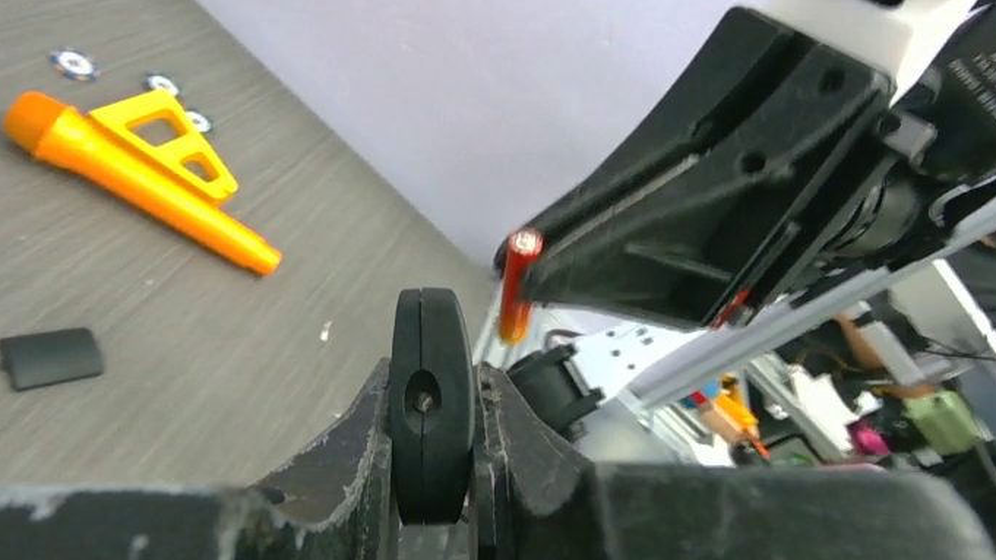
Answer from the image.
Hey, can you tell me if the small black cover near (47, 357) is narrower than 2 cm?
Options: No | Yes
No
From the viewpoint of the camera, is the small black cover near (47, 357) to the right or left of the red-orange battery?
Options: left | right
left
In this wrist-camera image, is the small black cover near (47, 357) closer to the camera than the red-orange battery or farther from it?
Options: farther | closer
farther
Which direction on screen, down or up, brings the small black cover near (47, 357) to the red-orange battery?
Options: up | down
up
